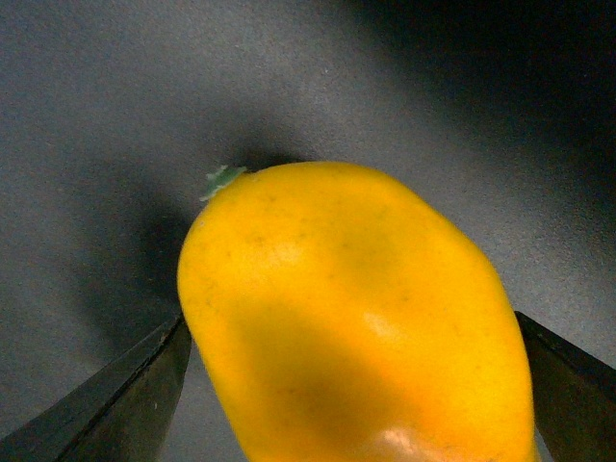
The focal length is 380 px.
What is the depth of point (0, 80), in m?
0.090
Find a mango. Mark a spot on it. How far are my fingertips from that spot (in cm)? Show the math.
Where the fingertips would meet: pixel (338, 321), depth ~ 10.0 cm
Mango: pixel (355, 318), depth ~ 6.7 cm
Forward = object depth - fingertip depth = 6.7 - 10.0 = -3.3 cm
Right of the fingertips ~ 0.0 cm
Down from the fingertips ~ -0.8 cm
Straight-line distance = sqrt(forward**2 + right**2 + down**2) = sqrt((-3.3)**2 + 0.0**2 + (-0.8)**2) = 3.4 cm
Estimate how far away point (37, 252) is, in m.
0.102
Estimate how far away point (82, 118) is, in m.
0.095
